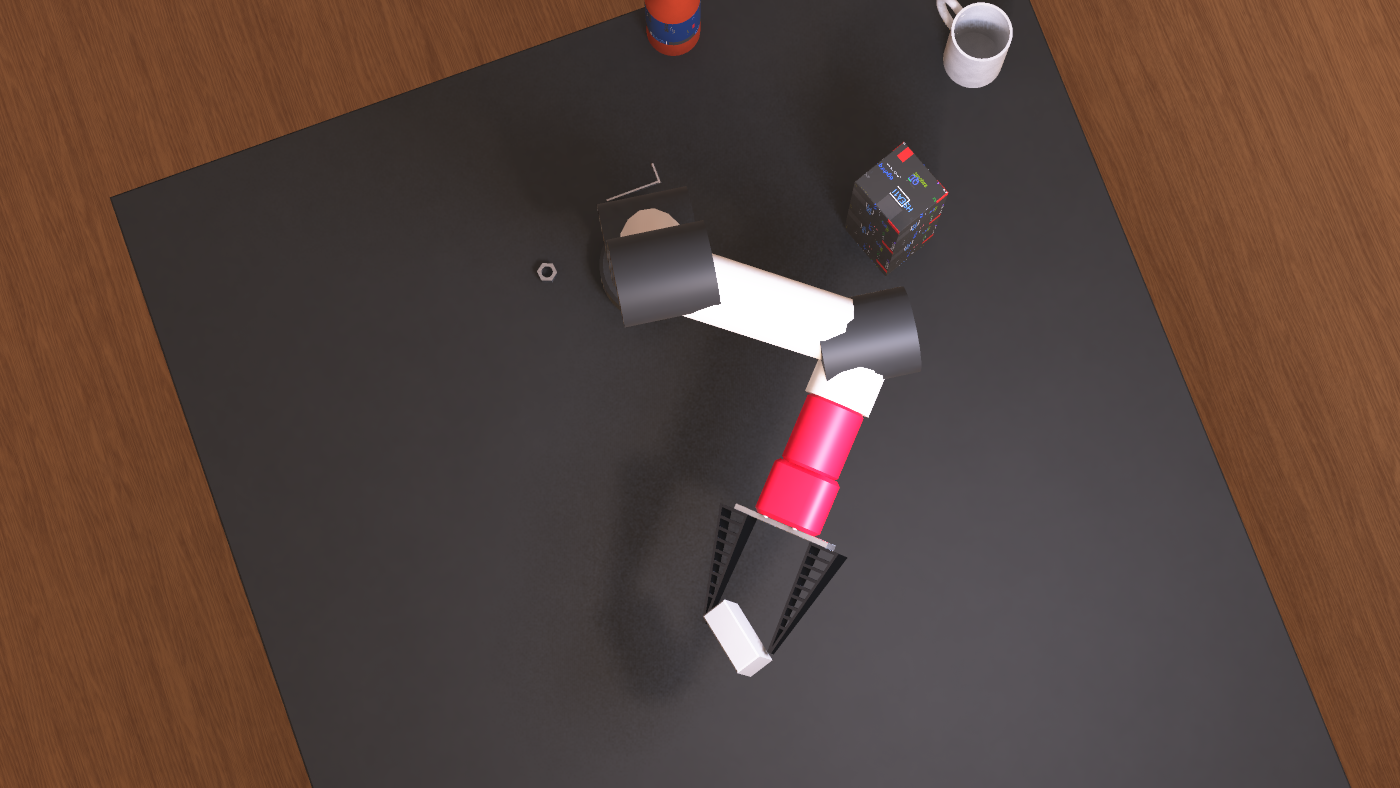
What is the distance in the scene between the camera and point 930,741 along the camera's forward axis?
288.0cm

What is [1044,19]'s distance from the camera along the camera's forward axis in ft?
13.116

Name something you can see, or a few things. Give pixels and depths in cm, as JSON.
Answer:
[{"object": "mug", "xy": [975, 42], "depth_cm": 300.8}, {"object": "hex key", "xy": [639, 188], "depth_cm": 298.1}]

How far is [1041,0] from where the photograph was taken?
4.003m

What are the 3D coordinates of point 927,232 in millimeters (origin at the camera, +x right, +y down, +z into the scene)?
(244, -173, 2906)

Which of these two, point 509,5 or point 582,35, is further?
point 509,5

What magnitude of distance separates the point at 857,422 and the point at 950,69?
20.69 inches

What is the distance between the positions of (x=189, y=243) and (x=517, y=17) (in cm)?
113.5

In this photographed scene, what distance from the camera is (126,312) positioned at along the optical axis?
392.3 cm

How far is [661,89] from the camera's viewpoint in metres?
3.003

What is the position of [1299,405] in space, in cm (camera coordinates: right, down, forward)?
(86.2, 1.7, 389.8)

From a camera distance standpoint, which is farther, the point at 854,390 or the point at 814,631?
the point at 814,631

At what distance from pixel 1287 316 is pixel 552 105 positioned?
4.542 ft

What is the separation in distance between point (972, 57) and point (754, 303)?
479mm

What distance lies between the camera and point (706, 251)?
2.559 m

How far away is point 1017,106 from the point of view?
3.000 m

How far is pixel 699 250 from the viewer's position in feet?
8.395

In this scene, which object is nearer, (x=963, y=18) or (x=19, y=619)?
(x=963, y=18)
